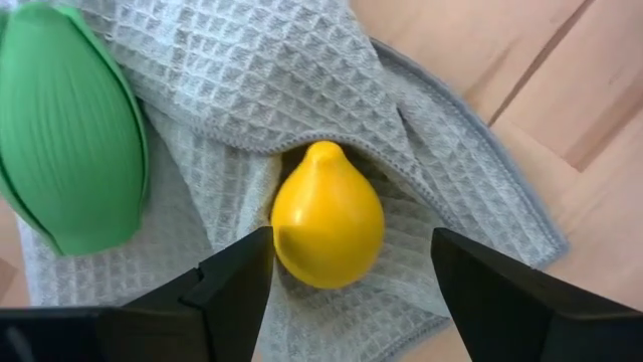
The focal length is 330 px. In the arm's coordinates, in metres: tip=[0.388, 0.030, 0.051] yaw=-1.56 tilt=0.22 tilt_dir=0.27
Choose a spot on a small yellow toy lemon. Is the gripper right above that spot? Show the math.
Small yellow toy lemon: at (328, 217)
Going straight down, the gripper lands at: (353, 232)
Offset right in the picture ≈ -0.009 m
Offset up in the picture ≈ 0.006 m
Picture right, in the arm's axes = (cos(yaw), sin(yaw)) = (cos(-1.56), sin(-1.56)) = (0.011, -1.000)
Picture up, in the arm's axes = (-sin(yaw), cos(yaw)) = (1.000, 0.011)
Move = offset right * picture right + offset up * picture up = -0.009 * (0.011, -1.000) + 0.006 * (1.000, 0.011) = (0.006, 0.009) m
Target = tip + move = (0.388, 0.030) + (0.006, 0.009) = (0.394, 0.039) m
Distance to move = sqrt(0.006^2 + 0.009^2) = 0.011 m
Lined up (within 0.02 m)? 0.011 < 0.02, so yes
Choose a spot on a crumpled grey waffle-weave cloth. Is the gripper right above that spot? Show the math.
Crumpled grey waffle-weave cloth: at (241, 91)
Going straight down, the gripper lands at: (353, 232)
Offset right in the picture ≈ -0.039 m
Offset up in the picture ≈ 0.051 m
Picture right, in the arm's axes = (cos(yaw), sin(yaw)) = (cos(-1.56), sin(-1.56)) = (0.011, -1.000)
Picture up, in the arm's axes = (-sin(yaw), cos(yaw)) = (1.000, 0.011)
Move = offset right * picture right + offset up * picture up = -0.039 * (0.011, -1.000) + 0.051 * (1.000, 0.011) = (0.051, 0.040) m
Target = tip + move = (0.388, 0.030) + (0.051, 0.040) = (0.439, 0.070) m
Distance to move = sqrt(0.051^2 + 0.040^2) = 0.065 m
Lined up (within 0.02 m)? 0.065 >= 0.02, so no
